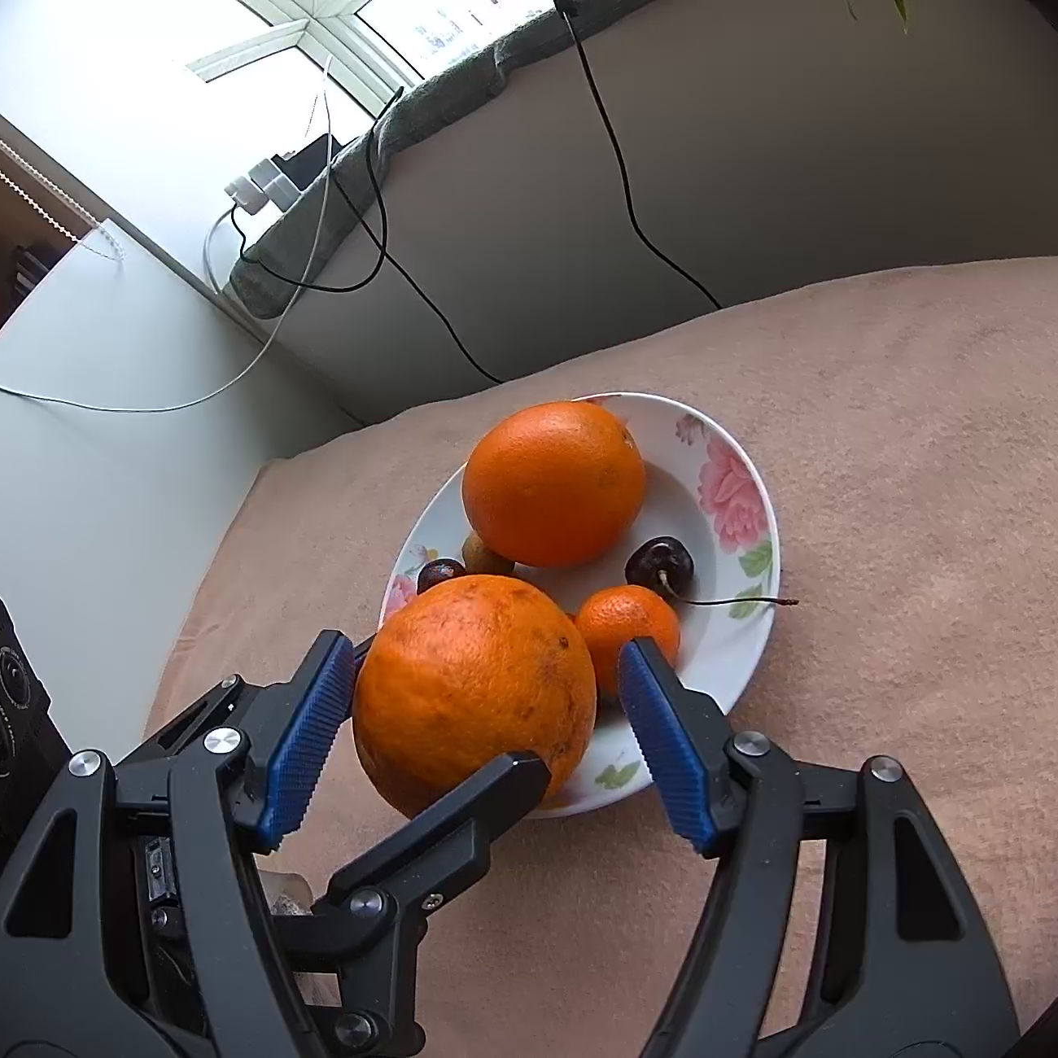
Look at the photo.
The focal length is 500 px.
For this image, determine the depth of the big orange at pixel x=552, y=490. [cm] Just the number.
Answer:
17.3
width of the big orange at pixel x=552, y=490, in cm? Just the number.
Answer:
7.2
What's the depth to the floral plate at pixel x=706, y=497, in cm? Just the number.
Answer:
17.2
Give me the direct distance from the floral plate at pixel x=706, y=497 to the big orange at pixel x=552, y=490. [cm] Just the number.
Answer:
5.8
